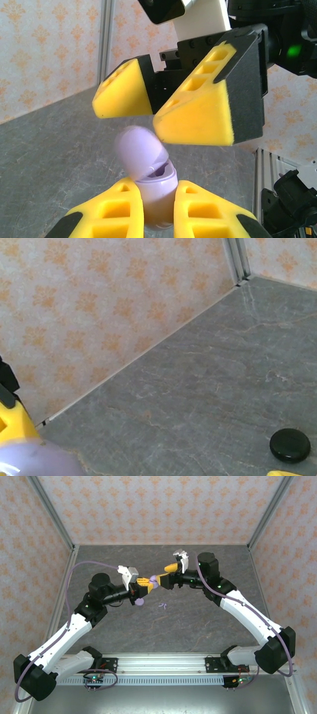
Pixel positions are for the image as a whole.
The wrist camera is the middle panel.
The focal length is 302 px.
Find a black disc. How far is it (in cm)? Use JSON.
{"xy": [290, 444], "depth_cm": 39.3}
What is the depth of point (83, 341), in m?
0.74
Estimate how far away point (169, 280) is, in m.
0.76
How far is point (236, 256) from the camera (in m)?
0.79
